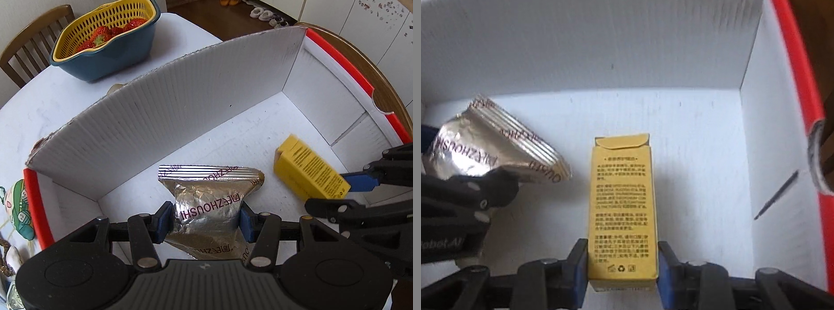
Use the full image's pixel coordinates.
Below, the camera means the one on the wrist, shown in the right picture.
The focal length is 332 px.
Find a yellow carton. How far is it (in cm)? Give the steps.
Position in the image: (623, 205)
Edge pixels: (589, 213), (656, 211)
Size in the image = sqrt((656 - 589)^2 + (213 - 211)^2) = 67 px
Real size ≈ 2.6 cm
Distance = focal length * real size / size in the image = 332 * 2.6 / 67 = 12.9 cm
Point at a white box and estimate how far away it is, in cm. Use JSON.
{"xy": [560, 44], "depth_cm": 19.4}
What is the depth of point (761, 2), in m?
0.149
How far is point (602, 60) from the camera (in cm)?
20.5
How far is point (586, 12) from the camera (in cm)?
16.9
